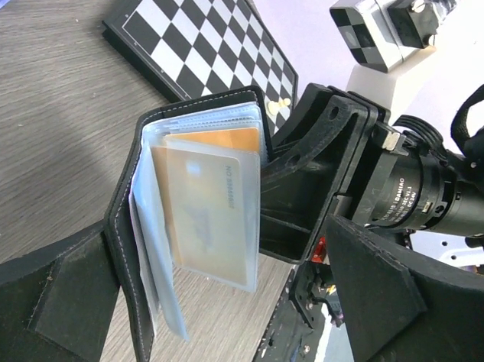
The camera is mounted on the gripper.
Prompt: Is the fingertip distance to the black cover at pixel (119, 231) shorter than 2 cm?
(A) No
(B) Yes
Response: (A)

